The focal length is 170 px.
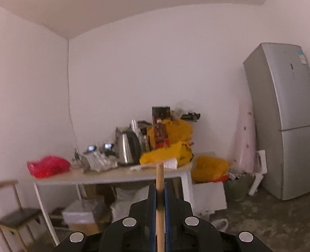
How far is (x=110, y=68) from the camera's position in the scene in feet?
7.475

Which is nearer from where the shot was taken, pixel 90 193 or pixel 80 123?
pixel 90 193

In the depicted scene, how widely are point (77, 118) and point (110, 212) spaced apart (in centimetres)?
154.3

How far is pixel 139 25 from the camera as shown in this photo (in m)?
2.249

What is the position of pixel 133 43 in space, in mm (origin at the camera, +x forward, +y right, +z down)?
(2244, -311, -1184)

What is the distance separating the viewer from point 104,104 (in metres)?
2.252

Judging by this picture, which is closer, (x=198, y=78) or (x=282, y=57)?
(x=282, y=57)

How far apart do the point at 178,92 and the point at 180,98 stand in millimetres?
80

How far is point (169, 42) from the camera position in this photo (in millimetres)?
2152

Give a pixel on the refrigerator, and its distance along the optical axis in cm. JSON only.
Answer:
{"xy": [288, 118], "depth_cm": 131.5}

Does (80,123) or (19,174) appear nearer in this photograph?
(19,174)

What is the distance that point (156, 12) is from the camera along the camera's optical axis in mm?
2216

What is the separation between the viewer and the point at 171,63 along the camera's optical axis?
83.83 inches

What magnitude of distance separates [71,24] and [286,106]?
2966mm

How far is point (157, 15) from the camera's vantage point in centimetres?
220.8

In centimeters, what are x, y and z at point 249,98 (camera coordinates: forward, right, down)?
(192.2, 117.8, -38.0)

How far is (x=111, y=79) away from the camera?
2.263 m

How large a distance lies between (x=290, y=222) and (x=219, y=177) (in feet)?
2.965
